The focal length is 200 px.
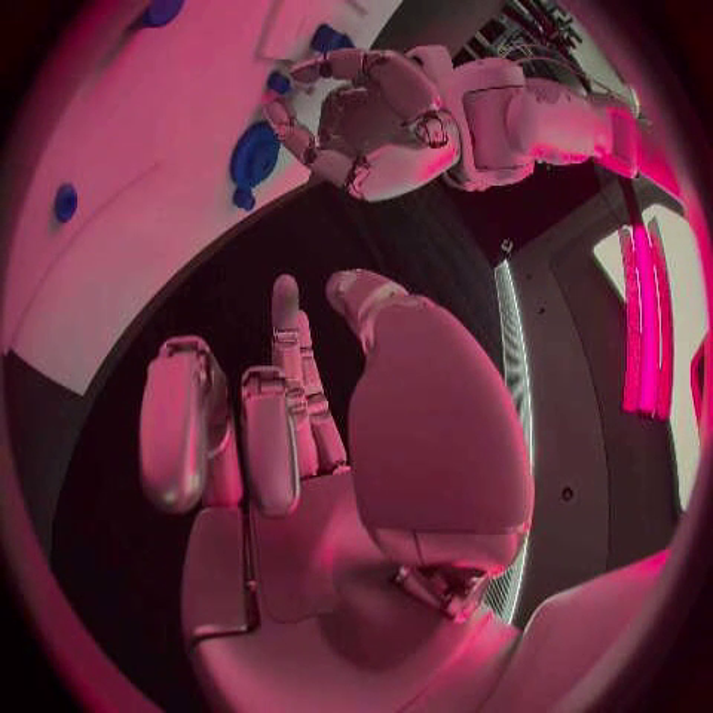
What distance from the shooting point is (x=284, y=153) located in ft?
0.610

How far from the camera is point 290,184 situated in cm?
25.3

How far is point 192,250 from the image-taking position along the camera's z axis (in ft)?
0.520

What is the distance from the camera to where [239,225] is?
0.212 m

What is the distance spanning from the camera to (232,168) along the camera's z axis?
0.133 m
